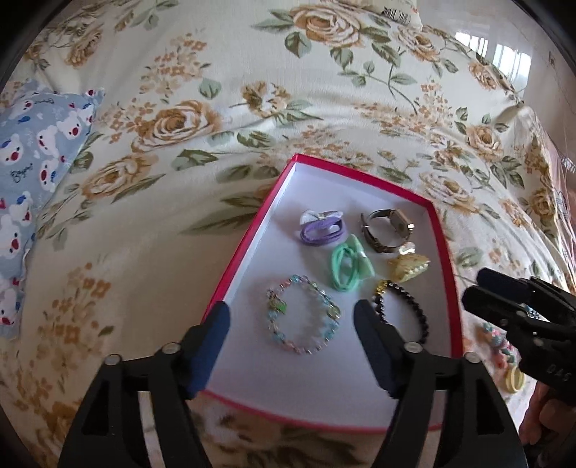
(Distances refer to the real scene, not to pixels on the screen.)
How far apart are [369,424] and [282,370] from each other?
8.4 cm

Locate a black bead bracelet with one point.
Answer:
(405, 309)

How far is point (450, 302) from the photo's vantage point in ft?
0.594

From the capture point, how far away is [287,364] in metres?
0.147

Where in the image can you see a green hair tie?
[347,266]

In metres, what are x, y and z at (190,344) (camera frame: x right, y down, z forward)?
(-0.040, 0.039, 0.076)

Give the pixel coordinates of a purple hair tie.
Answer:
(322, 225)

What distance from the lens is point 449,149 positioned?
1.454 ft

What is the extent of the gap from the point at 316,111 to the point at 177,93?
298mm

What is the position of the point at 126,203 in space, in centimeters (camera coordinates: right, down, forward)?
(-23.4, -6.0, 24.5)

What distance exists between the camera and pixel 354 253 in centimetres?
20.1

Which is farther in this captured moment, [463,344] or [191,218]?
[191,218]

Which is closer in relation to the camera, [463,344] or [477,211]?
[463,344]

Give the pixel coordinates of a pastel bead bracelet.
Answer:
(304, 316)

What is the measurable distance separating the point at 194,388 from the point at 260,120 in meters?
0.433

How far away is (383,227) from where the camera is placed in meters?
0.253

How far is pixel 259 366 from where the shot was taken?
143 millimetres

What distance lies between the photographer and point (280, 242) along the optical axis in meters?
0.219

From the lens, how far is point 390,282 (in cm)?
20.1

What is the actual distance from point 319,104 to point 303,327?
0.450 meters

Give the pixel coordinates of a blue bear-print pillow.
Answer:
(32, 172)

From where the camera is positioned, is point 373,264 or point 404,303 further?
point 373,264

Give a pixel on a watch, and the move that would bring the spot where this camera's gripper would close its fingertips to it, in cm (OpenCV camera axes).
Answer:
(387, 226), offset (11.8, -5.8, 12.4)
